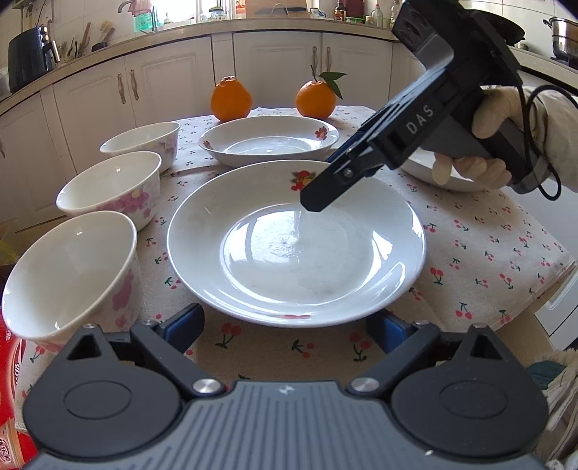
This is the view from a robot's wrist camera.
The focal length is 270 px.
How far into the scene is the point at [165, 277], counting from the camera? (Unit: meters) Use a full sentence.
From the viewpoint of this photo, the point at [165, 277] is 0.183 m away.
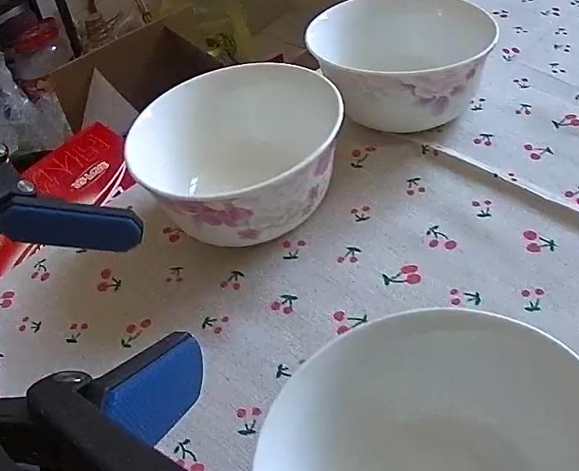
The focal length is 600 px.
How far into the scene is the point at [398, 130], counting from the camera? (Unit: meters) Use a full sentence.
From the viewpoint of this photo, the point at [398, 130] is 0.336 m away.
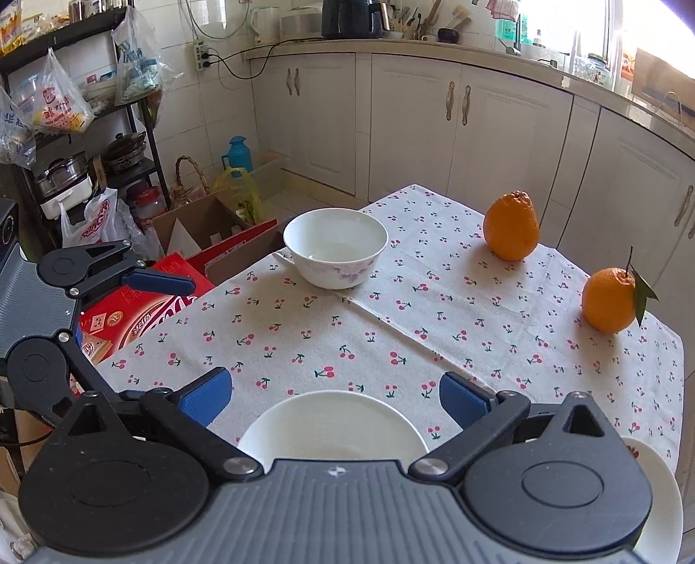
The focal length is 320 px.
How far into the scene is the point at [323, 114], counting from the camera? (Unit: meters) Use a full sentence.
From the viewpoint of this photo, the point at [323, 114] is 1.311 m away.
